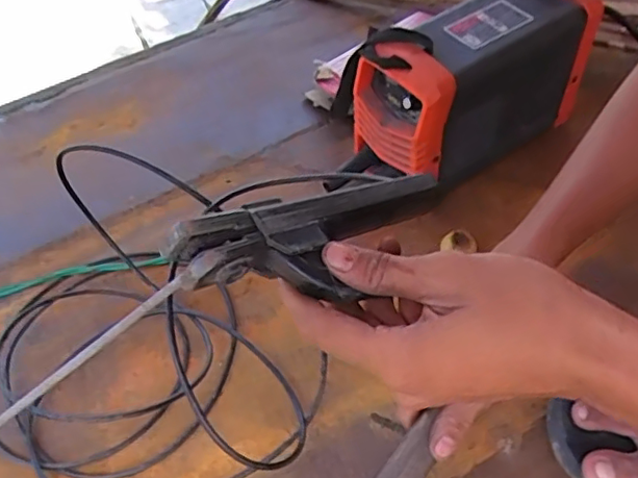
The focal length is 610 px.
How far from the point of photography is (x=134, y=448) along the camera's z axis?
495 millimetres

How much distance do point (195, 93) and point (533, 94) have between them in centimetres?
43.3

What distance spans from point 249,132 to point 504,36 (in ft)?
1.078

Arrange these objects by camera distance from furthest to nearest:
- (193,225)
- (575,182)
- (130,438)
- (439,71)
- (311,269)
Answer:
1. (439,71)
2. (130,438)
3. (575,182)
4. (311,269)
5. (193,225)

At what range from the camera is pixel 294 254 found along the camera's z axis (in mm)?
279

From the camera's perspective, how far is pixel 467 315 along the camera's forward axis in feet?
0.831

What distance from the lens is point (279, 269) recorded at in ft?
0.939

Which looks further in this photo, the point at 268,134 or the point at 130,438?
the point at 268,134

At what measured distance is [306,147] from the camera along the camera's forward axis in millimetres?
751

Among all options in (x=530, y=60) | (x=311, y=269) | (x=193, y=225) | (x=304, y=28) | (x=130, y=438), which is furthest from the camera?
(x=304, y=28)

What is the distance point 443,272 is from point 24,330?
17.06 inches

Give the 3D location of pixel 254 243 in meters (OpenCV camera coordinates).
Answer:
(-0.029, 0.002, 0.266)

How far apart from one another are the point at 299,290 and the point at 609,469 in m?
0.302

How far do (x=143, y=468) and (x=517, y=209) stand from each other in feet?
1.512

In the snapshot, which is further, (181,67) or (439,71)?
(181,67)

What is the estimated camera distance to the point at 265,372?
0.534 meters

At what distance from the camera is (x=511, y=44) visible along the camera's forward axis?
0.592 m

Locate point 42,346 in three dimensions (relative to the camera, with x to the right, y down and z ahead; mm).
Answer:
(-260, 101, 562)

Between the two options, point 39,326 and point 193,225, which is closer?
point 193,225

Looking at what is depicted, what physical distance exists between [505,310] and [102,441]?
0.386 meters

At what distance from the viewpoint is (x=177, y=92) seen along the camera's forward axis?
830mm

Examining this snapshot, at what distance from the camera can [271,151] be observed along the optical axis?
748 millimetres

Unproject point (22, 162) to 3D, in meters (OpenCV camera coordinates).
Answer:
(-0.370, -0.095, 0.745)
